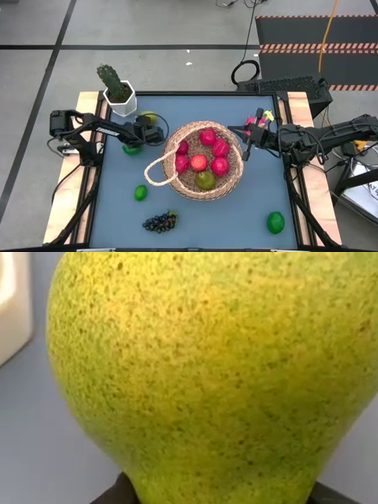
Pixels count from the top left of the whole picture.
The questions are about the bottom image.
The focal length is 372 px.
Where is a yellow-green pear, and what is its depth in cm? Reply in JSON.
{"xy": [233, 388], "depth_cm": 6.2}
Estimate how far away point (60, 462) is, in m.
0.132
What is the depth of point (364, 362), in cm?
6.3
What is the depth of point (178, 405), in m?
0.064
